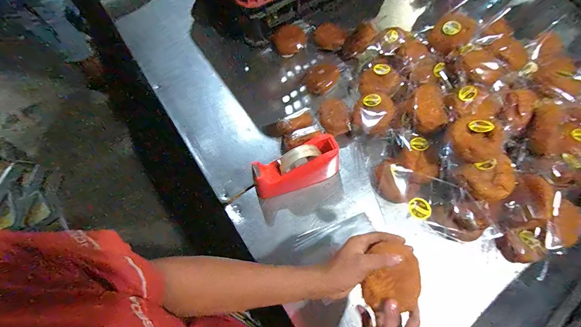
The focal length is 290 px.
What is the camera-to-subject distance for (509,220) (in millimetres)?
597

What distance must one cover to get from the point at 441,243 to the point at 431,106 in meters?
0.307

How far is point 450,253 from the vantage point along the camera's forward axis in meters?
0.637

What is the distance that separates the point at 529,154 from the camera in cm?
61.8

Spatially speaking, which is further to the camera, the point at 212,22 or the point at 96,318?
the point at 212,22

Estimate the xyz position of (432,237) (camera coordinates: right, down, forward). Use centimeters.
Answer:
(32.1, 16.6, 63.5)

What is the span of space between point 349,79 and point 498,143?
15.58 inches

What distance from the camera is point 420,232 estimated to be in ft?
2.091

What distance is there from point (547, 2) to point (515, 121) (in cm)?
56.6

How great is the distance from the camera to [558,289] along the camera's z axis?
21.75 inches

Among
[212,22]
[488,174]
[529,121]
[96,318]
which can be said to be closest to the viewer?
[96,318]

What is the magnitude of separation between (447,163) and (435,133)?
71 millimetres

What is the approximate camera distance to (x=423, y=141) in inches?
24.61

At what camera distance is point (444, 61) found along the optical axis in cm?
68.5

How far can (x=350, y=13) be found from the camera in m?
0.919

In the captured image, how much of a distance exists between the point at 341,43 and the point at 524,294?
2.483 feet

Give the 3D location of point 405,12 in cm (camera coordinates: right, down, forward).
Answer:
(36.4, -47.7, 90.3)

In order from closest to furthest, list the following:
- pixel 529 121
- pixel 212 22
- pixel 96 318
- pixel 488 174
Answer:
pixel 96 318
pixel 488 174
pixel 529 121
pixel 212 22

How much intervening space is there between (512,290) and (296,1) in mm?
876

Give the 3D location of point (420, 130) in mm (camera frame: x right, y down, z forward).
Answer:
(295, -75, 643)

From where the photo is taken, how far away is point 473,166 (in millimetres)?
565

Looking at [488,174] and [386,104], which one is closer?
[488,174]
